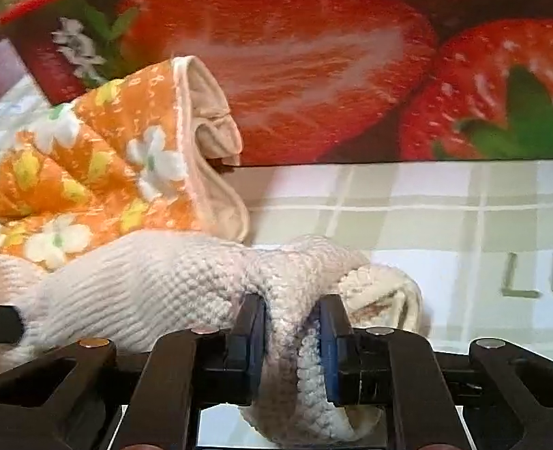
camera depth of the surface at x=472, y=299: 6.8 in
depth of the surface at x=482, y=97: 7.5 in
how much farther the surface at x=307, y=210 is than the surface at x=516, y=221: 2.1 in
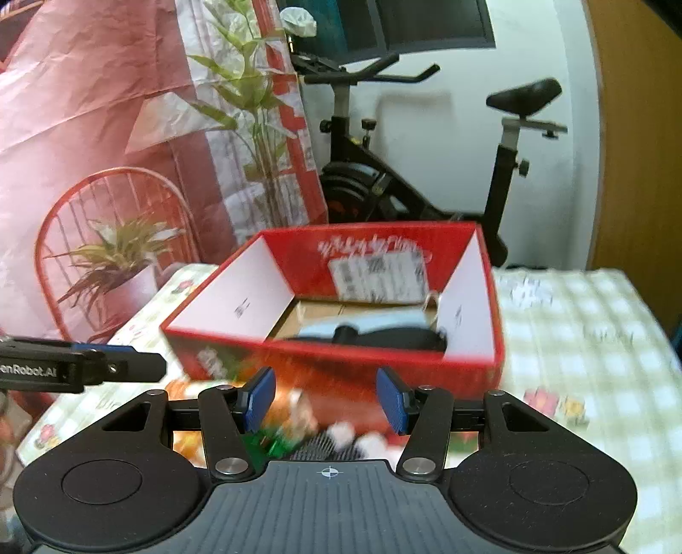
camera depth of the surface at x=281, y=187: 37.5 in
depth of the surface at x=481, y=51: 31.3 in
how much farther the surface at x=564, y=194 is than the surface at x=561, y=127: 11.7 in
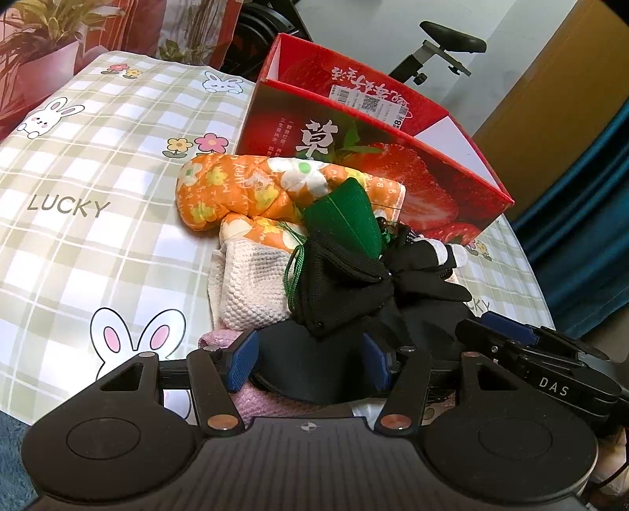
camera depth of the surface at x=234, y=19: 27.8 in
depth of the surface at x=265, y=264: 8.3 in
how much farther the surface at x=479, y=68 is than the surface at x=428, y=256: 24.4 in
